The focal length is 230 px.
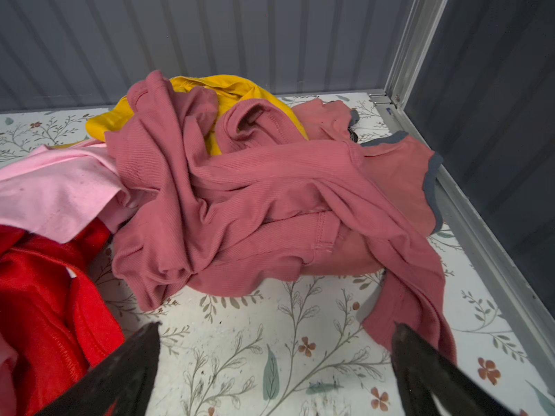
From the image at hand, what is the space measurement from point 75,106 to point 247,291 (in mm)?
536

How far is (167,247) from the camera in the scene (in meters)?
0.204

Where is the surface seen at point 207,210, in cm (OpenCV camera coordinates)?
(-7.3, 0.2, 24.4)

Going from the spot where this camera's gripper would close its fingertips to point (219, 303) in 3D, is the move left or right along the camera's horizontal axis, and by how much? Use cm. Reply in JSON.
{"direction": "left", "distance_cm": 5.4}

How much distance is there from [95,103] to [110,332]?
0.475 metres

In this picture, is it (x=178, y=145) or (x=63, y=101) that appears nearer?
(x=178, y=145)

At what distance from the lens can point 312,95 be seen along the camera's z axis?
45.0 centimetres

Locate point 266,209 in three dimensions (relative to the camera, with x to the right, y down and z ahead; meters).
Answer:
(-0.009, 0.001, 0.195)

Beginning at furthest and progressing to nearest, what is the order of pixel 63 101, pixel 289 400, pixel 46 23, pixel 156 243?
pixel 63 101 → pixel 46 23 → pixel 156 243 → pixel 289 400

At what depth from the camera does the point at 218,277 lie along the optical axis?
0.715ft

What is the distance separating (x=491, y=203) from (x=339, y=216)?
0.265m

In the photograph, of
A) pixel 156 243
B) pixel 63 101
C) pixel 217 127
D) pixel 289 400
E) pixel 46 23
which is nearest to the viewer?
pixel 289 400

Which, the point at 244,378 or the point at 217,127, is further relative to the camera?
the point at 217,127

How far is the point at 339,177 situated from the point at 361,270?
0.093 meters

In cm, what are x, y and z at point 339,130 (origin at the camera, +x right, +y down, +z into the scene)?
(8.3, -9.9, 31.4)

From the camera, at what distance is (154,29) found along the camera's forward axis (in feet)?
1.276

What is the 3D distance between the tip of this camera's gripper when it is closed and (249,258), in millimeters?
124

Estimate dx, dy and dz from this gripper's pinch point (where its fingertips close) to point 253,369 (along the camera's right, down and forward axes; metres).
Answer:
(-0.019, 0.076, 0.100)

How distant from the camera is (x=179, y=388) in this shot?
188 millimetres

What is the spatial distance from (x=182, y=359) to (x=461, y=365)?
0.231 meters

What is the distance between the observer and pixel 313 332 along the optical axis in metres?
0.211

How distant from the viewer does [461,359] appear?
19.7 centimetres

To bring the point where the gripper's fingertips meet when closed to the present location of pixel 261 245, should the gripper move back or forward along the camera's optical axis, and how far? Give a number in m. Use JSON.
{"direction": "forward", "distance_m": 0.114}

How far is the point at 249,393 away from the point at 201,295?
8.9 centimetres

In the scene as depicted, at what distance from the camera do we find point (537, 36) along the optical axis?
0.245m

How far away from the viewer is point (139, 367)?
0.079 meters
